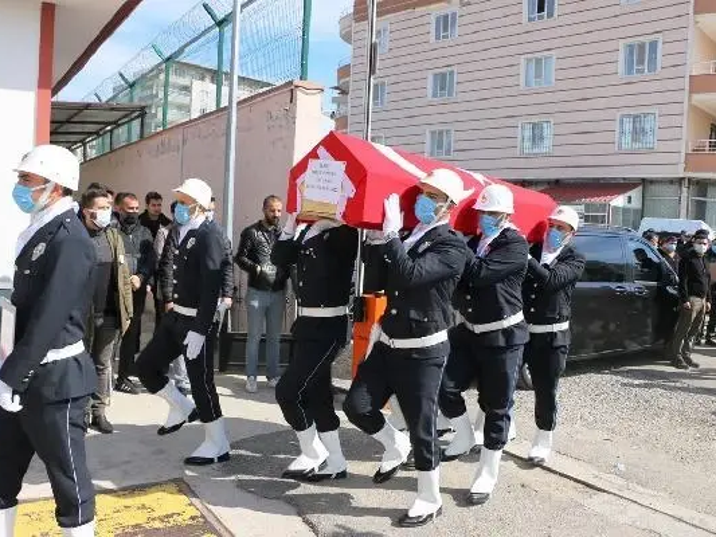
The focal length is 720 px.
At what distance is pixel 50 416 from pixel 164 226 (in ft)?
15.6

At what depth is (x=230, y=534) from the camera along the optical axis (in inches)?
152

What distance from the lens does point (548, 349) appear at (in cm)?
520

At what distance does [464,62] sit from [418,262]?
2923 centimetres

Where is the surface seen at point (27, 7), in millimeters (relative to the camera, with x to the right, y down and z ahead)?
(-2522, -1994, 5472)

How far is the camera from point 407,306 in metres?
4.12

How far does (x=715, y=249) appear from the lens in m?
12.8

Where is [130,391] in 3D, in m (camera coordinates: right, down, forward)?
(-2.09, 1.13, 6.62)

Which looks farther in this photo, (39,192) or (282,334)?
(282,334)

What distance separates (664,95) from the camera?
25.3 metres

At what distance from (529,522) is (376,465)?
1206 mm

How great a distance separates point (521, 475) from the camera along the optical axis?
502cm

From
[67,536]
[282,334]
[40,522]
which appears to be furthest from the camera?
[282,334]

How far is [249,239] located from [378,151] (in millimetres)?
2530

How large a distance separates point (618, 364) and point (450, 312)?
5.99m

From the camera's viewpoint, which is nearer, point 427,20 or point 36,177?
point 36,177

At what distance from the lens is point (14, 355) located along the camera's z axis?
2964 millimetres

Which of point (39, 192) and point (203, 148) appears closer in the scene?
point (39, 192)

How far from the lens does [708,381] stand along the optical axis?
28.4 feet

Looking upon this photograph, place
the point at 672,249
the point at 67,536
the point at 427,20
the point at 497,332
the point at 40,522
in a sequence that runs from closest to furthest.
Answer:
the point at 67,536 → the point at 40,522 → the point at 497,332 → the point at 672,249 → the point at 427,20

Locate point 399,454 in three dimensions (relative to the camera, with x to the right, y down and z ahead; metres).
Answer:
(0.27, 1.21, 4.72)

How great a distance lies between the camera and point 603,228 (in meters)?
8.51

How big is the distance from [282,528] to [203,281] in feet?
5.54
